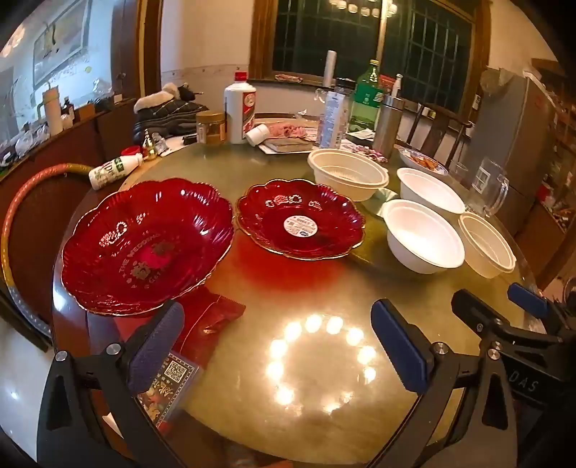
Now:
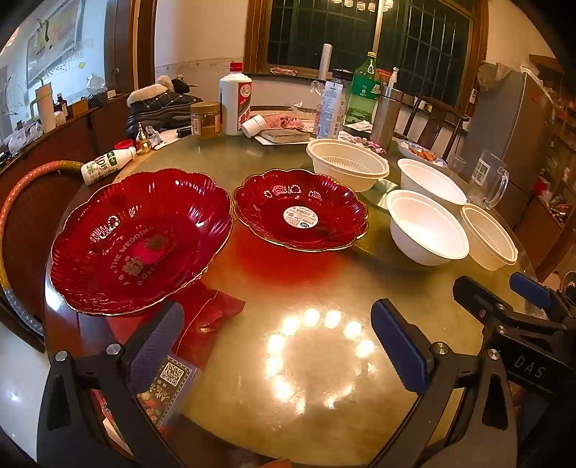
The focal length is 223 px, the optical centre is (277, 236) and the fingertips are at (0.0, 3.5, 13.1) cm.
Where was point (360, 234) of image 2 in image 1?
[356, 243]
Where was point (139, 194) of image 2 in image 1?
[146, 202]
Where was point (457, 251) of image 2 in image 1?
[453, 260]
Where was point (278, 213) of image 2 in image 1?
[278, 222]
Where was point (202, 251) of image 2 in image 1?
[206, 258]
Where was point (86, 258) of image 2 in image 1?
[95, 262]
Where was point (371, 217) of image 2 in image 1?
[370, 226]
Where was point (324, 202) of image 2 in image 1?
[324, 212]
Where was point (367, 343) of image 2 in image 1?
[364, 349]
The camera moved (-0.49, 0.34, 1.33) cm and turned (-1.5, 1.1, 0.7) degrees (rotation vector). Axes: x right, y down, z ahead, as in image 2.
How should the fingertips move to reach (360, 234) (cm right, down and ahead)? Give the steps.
Same point in image 1: (356, 243)
Lens distortion: small
With the camera's turn undone = (356, 243) rotated by (1.5, -1.1, -0.7) degrees = (351, 236)
Disparity in x = 351 - 360 = -9 px, too small to triangulate
Depth: about 22.5 cm
Right of the camera: about 8.8 cm
Down from the camera: about -0.2 cm
Offset = (right, down, depth) - fingertips = (8.8, -0.2, 22.5) - (0.0, 3.5, 13.1) = (8.8, -3.7, 9.4) cm
Between the fingers? no
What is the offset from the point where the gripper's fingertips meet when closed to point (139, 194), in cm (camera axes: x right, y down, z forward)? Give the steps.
Same point in image 1: (146, 202)
Lens distortion: too large to triangulate
Depth: about 23.1 cm
Right of the camera: about -16.9 cm
Down from the camera: about -5.1 cm
Offset = (right, down, depth) - fingertips = (-16.9, -5.1, 23.1) - (0.0, 3.5, 13.1) = (-16.9, -8.6, 10.0) cm
Between the fingers? no
